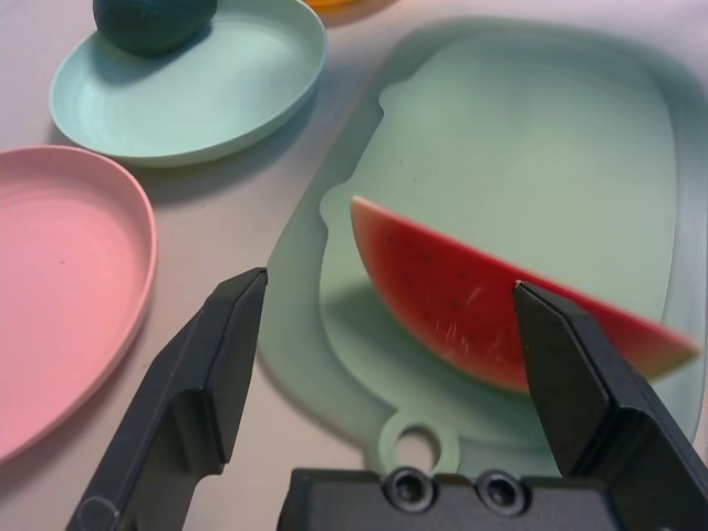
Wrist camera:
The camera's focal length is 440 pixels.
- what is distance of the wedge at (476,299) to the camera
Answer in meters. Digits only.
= 0.154
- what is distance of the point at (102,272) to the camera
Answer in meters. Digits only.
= 0.249
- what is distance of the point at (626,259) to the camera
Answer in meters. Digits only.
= 0.224
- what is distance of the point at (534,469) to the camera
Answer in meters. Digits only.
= 0.176
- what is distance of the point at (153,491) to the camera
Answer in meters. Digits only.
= 0.070
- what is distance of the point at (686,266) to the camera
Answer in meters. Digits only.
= 0.217
